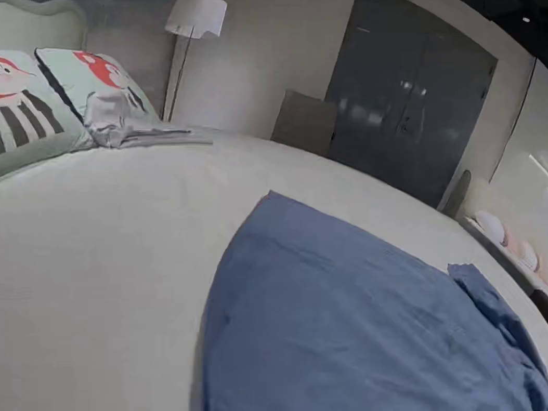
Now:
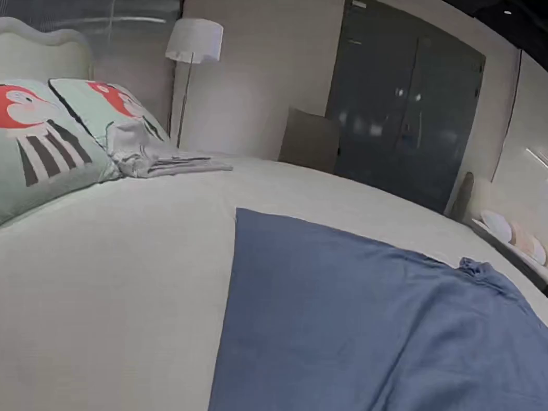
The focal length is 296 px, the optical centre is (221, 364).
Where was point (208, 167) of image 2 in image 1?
[186, 140]
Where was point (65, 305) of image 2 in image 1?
[0, 274]
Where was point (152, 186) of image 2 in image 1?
[123, 157]
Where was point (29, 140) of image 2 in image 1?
[2, 110]
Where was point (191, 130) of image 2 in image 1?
[184, 103]
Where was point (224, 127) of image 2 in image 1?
[220, 103]
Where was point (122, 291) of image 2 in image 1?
[55, 260]
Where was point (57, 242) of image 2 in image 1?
[11, 211]
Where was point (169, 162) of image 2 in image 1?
[146, 134]
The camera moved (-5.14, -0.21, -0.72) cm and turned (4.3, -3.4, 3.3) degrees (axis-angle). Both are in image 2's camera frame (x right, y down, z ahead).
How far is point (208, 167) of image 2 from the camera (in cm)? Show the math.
Match in image 1: (186, 140)
Lens distortion: too large to triangulate
Depth by eye ≈ 69.0 cm
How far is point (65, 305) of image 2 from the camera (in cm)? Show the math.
Match in image 1: (0, 274)
Lens distortion: too large to triangulate
Depth by eye ≈ 23.0 cm
